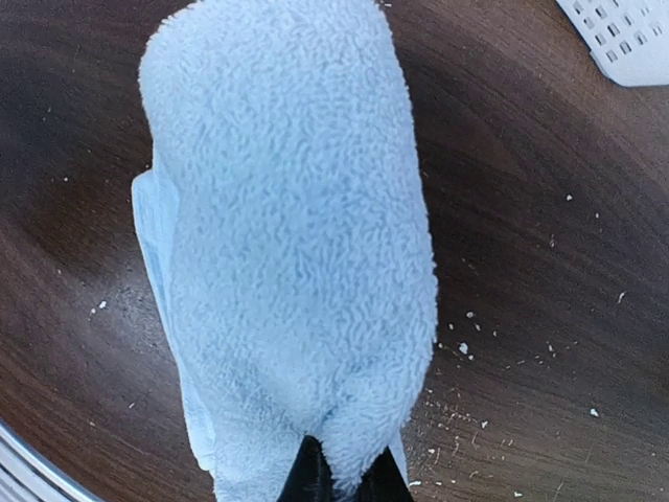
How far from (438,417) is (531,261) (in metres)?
0.085

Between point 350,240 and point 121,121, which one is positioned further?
point 121,121

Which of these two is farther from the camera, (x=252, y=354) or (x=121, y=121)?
(x=121, y=121)

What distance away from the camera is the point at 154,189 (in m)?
0.128

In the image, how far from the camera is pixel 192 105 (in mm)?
76

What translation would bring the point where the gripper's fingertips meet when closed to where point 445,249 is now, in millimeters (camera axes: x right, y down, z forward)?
(44, -54, 55)

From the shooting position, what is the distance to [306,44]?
0.223ft

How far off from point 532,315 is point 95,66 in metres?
0.254

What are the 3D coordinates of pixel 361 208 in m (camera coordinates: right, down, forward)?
(0.004, -0.008, 0.070)

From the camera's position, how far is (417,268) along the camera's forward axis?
68 mm

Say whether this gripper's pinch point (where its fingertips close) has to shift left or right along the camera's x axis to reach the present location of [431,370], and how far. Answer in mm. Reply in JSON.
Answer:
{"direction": "right", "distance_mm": 39}

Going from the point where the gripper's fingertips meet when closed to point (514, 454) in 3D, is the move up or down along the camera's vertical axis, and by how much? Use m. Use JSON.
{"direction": "down", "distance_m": 0.055}

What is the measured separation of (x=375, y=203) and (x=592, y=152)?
0.156 metres

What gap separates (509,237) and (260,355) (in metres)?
0.122

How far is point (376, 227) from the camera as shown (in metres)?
0.069

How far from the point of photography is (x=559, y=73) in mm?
148

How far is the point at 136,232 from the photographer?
140 mm

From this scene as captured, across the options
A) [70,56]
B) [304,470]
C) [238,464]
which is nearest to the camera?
[304,470]

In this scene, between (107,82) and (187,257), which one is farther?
(107,82)

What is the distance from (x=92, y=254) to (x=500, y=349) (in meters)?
0.197

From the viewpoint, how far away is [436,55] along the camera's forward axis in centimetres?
14.5

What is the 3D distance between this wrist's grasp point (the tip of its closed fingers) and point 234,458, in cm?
3.5

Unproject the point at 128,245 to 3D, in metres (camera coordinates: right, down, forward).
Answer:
(-0.096, -0.002, 0.141)

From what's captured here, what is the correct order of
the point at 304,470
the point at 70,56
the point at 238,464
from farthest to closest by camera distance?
the point at 70,56 → the point at 238,464 → the point at 304,470

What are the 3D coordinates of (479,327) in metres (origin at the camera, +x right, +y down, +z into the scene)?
(0.063, 0.035, 0.149)

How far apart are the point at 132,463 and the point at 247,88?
189 millimetres

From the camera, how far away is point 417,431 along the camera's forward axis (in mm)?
148
